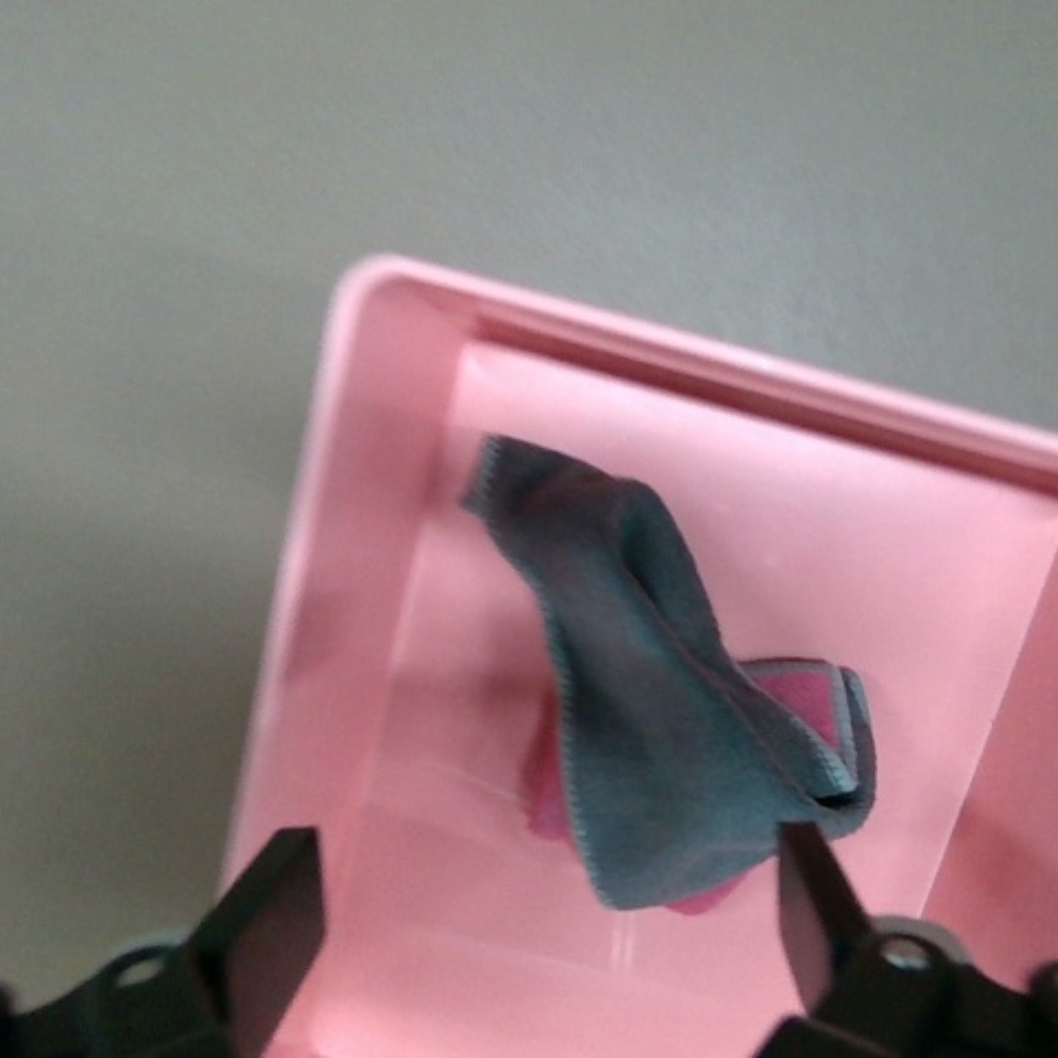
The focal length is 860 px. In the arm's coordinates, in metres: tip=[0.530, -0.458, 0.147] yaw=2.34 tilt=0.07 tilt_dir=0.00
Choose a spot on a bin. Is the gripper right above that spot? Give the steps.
Bin: at (375, 439)
Going straight down, the gripper lands at: (587, 673)
Offset right in the image ~ -0.058 m
Offset up in the image ~ 0.073 m
Image right, in the arm's axes = (cos(yaw), sin(yaw)) = (cos(2.34), sin(2.34)) = (-0.696, 0.718)
Image up, in the arm's axes = (-sin(yaw), cos(yaw)) = (-0.718, -0.696)
Move = offset right * image right + offset up * image up = -0.058 * (-0.696, 0.718) + 0.073 * (-0.718, -0.696) = (-0.012, -0.092) m
Goal = tip + move = (0.530, -0.458) + (-0.012, -0.092) = (0.518, -0.550) m
Length of the move = sqrt((-0.012)**2 + (-0.092)**2) = 0.093 m
Lined up (within 0.02 m)? 0.093 >= 0.02, so no
